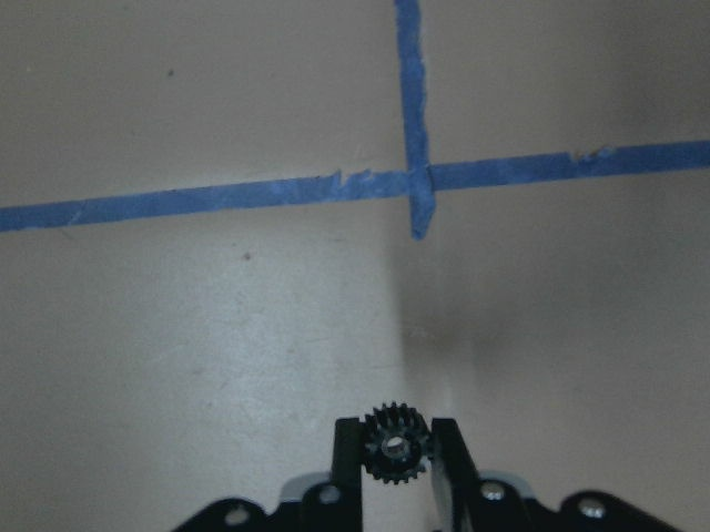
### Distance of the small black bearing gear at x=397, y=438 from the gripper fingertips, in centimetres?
I estimate 0.7 centimetres.

